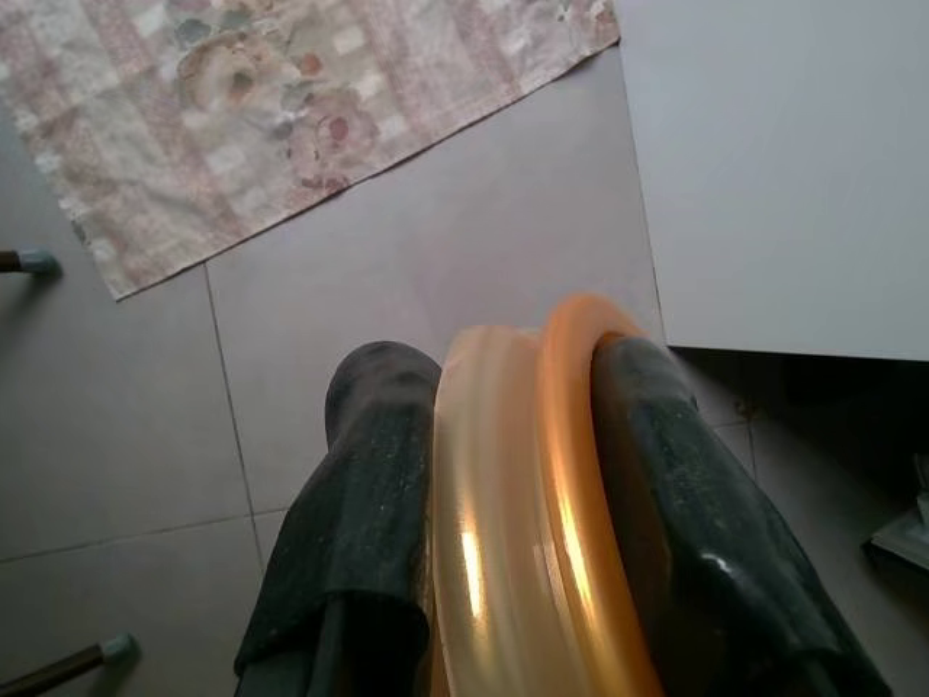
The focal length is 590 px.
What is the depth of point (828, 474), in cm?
77.8
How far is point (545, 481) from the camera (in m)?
0.071
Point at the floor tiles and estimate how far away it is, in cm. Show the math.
Location: (420, 246)
Edge pixels: (228, 376), (639, 193)
Size in pixels = √((639 - 228)² + (376 - 193)²) = 450 px
Actual size ≈ 50.5 cm
Distance = focal length · actual size / size in pixels = 590 · 50.5 / 450 = 66.2 cm
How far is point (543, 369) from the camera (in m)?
0.082
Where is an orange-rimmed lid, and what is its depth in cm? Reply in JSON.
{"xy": [566, 479], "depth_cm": 7.0}
